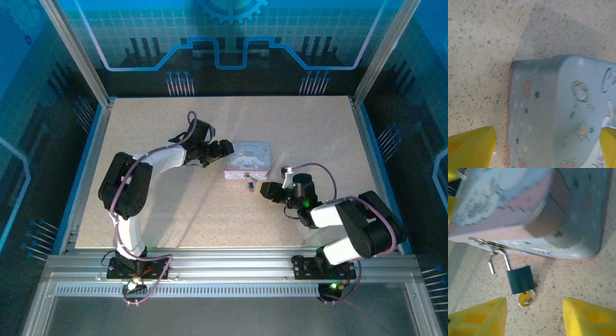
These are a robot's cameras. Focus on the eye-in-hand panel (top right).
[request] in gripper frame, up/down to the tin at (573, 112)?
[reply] up: 1.5 centimeters
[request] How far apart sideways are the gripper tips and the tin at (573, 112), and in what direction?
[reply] right: 1.7 centimeters
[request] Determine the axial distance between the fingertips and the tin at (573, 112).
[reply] 0.5 centimeters
